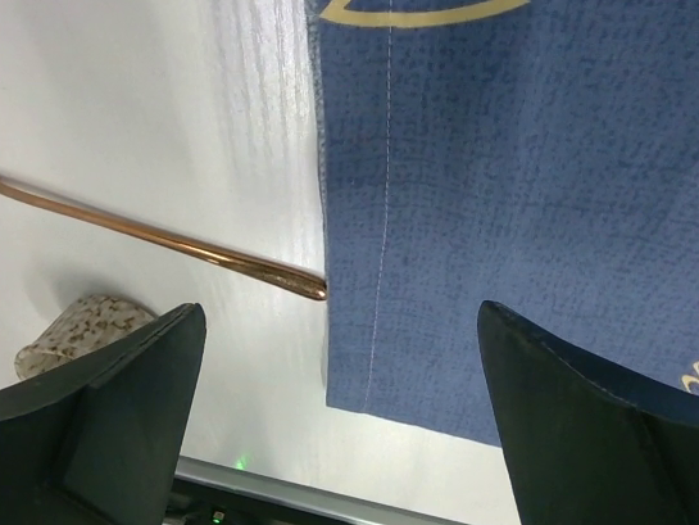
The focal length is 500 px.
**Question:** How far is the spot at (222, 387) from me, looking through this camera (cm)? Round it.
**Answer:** 28

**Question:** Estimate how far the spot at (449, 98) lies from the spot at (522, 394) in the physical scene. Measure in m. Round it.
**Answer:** 0.08

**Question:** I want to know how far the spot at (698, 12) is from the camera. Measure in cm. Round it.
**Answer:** 11

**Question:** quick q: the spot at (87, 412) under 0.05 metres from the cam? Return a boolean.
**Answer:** false

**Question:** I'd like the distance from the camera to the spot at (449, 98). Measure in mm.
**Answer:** 138

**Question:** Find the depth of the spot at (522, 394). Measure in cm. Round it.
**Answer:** 11

